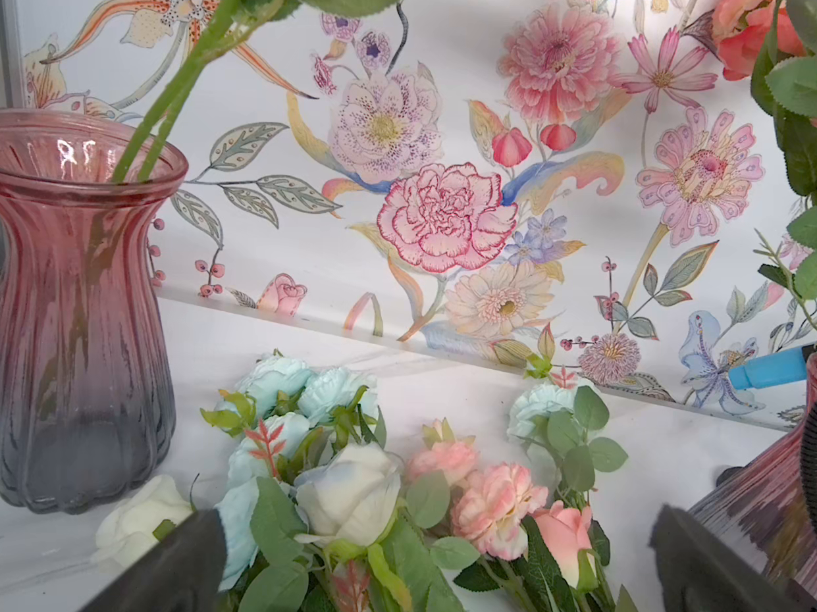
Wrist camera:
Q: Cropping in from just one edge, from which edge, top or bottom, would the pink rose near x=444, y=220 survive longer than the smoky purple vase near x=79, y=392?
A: bottom
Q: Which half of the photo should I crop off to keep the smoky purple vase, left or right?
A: right
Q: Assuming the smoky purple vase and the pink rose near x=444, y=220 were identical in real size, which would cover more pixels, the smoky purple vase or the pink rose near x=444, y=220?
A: the smoky purple vase
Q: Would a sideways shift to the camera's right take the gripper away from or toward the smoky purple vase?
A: away from
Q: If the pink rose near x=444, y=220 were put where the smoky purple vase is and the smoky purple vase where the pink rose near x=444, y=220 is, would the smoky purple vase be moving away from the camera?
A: yes
